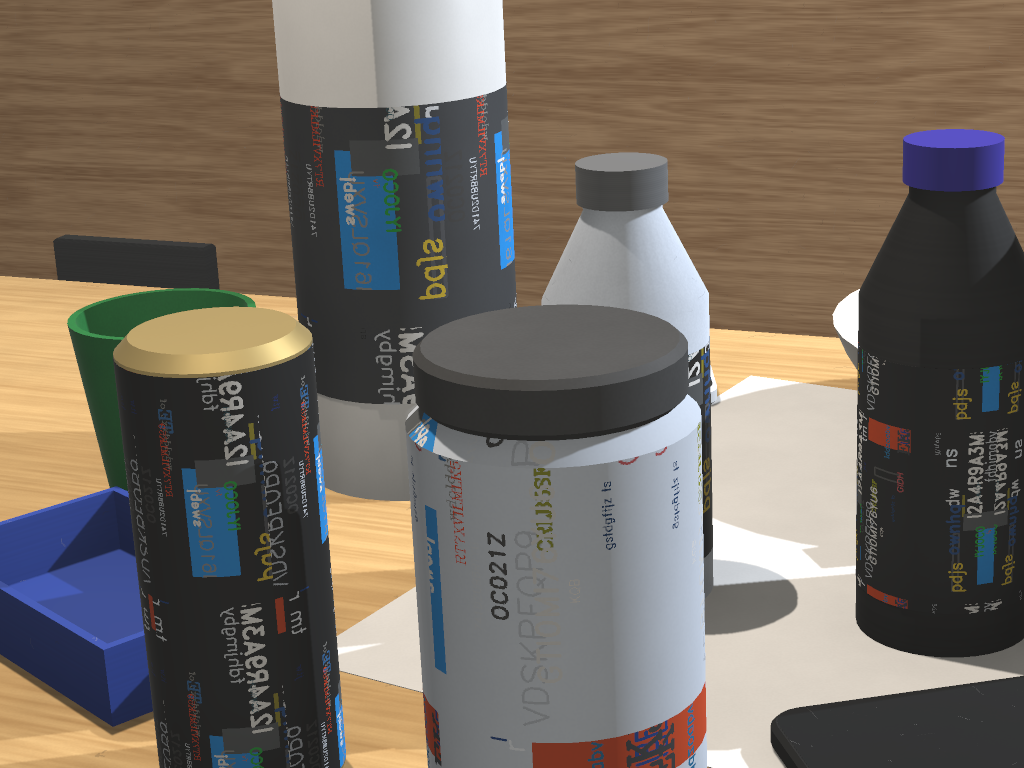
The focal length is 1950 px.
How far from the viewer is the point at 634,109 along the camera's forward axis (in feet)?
10.40

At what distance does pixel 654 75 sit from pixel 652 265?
2.56m

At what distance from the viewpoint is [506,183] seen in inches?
29.88

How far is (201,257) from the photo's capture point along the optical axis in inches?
116.24

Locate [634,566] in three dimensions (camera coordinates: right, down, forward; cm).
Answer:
(2.9, 4.4, 46.7)

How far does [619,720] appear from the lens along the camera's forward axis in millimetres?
477

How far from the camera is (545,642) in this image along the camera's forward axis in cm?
46.9

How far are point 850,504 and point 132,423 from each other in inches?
12.77

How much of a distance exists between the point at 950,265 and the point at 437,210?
0.22m

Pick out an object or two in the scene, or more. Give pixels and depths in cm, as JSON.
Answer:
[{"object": "jar", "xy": [558, 541], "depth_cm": 46.0}]

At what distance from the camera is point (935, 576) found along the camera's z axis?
60.7 cm

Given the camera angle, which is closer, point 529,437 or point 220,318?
point 529,437

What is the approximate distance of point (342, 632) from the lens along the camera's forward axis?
0.65 m

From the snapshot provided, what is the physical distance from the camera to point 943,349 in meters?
0.58

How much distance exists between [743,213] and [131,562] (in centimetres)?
251.9

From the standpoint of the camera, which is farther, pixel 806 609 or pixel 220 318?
pixel 806 609

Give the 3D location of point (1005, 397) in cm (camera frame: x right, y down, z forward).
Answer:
(14.9, 0.4, 59.0)

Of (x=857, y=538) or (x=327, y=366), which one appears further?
(x=327, y=366)
